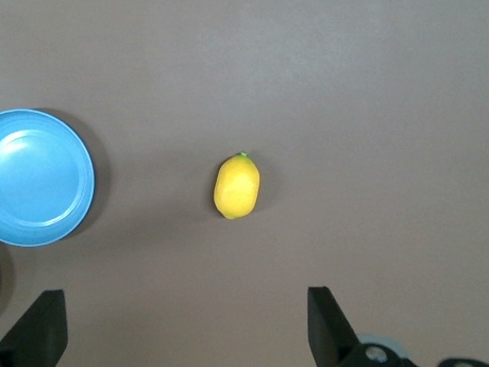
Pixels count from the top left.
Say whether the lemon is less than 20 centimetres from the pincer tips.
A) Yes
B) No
B) No

